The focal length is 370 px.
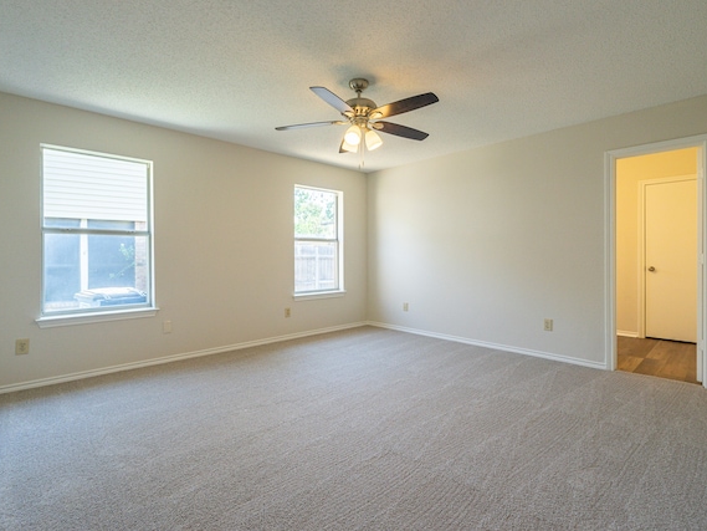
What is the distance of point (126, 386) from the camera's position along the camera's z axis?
3220 millimetres

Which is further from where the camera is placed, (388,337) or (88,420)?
(388,337)

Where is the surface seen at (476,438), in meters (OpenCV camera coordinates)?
(0.76, 1.07, 2.33)

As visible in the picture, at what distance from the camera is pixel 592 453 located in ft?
7.10

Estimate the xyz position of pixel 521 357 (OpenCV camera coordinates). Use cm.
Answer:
(185, 102, 415)

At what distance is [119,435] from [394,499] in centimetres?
178

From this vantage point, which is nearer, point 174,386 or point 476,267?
point 174,386

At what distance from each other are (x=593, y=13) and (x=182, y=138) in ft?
12.3

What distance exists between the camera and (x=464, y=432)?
7.91 ft

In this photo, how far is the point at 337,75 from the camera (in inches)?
108

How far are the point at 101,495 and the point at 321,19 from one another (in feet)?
8.90

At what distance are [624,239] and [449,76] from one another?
4.25 m

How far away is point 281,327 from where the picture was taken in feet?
16.3

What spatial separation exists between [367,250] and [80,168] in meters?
3.90

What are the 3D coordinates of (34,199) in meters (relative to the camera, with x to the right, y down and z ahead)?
(-2.76, -0.57, 3.16)

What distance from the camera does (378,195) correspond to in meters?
5.91

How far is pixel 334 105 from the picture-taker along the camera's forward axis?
2.49 metres

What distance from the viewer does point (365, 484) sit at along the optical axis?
1859 millimetres

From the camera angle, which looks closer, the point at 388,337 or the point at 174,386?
the point at 174,386

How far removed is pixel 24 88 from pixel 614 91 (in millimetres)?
4765

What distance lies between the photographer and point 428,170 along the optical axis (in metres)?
5.22

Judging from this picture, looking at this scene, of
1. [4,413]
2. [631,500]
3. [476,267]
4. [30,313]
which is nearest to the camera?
[631,500]

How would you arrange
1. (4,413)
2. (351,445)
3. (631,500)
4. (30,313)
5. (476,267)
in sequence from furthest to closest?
(476,267)
(30,313)
(4,413)
(351,445)
(631,500)
